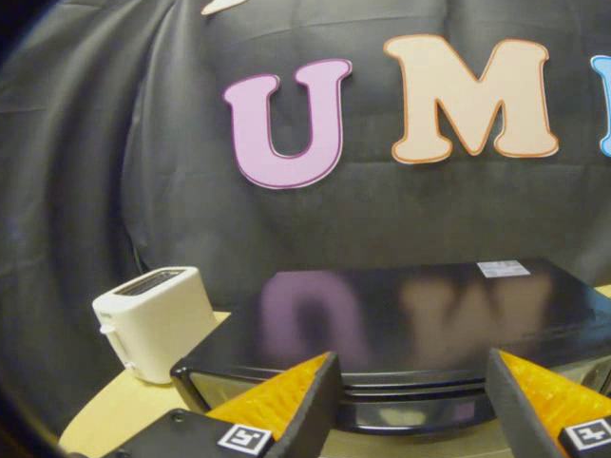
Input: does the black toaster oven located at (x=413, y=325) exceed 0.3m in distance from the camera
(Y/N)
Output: N
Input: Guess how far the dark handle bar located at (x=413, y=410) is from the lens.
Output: About 0.123m
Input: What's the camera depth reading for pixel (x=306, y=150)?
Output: About 0.644m
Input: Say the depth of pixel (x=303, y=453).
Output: About 0.078m
